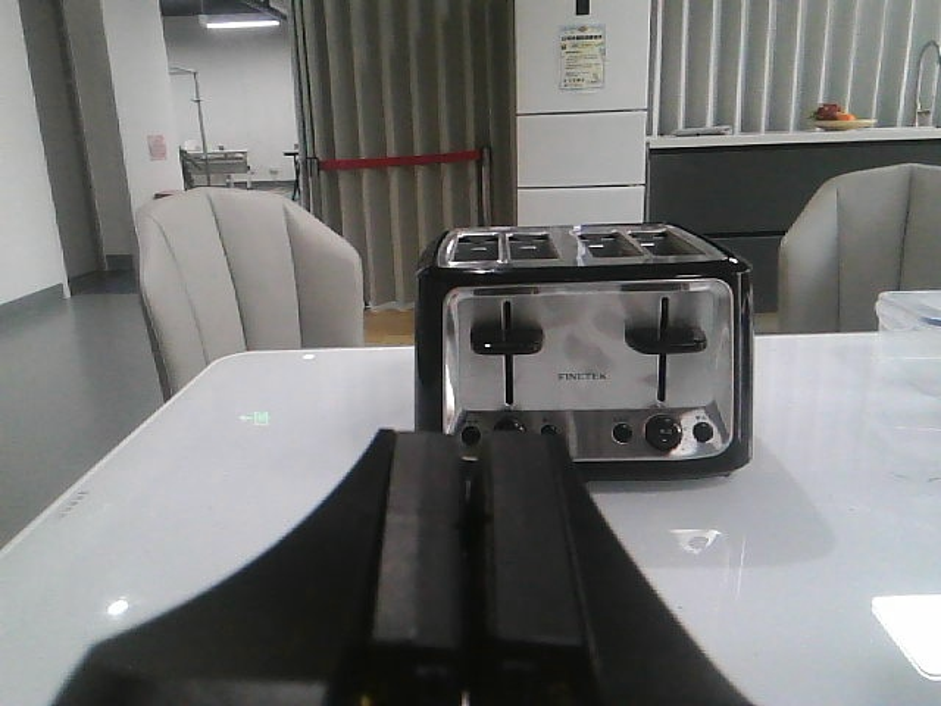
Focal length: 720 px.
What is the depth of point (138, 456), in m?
0.650
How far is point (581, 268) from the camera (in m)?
0.524
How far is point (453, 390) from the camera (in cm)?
54.7
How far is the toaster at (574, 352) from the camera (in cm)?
53.1
